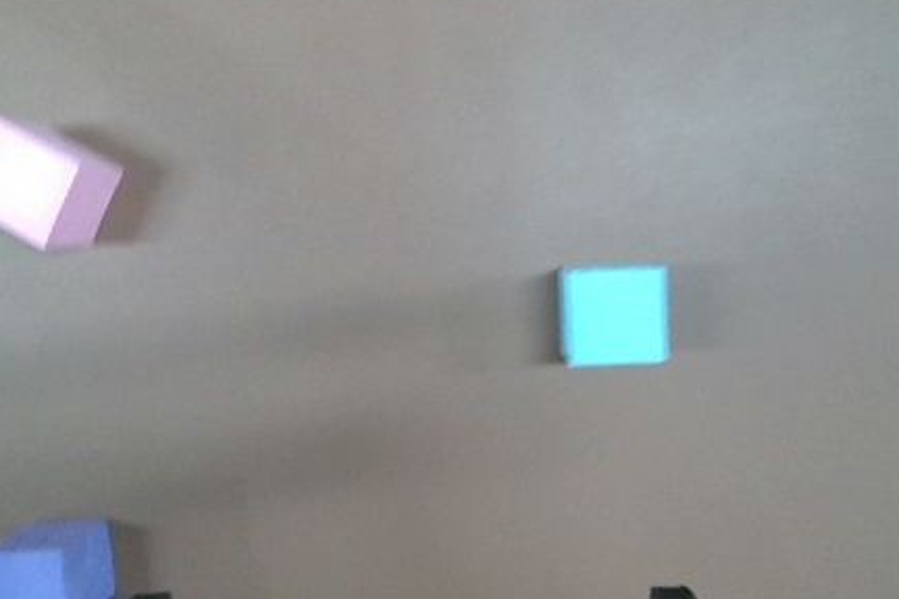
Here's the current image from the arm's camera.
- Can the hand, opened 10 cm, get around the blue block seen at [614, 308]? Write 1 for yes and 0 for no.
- 1
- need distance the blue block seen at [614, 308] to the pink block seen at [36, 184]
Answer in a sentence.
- As the crow flies, the blue block seen at [614, 308] to the pink block seen at [36, 184] is 37.4 cm.
